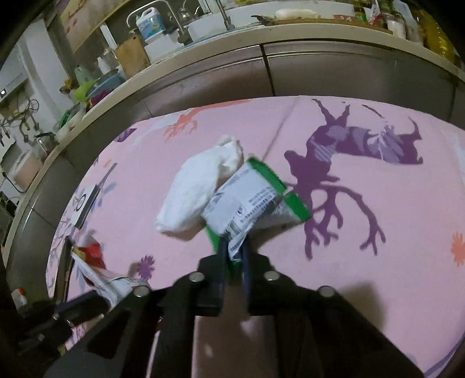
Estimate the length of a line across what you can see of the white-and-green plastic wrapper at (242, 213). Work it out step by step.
Physical size ≈ 5.8 cm
Edges: (214, 233), (284, 184)
Size in pixels = sqrt((284 - 214)^2 + (233 - 184)^2) = 85 px
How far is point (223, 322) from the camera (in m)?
0.098
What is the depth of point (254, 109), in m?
0.252
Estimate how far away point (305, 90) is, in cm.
36.7
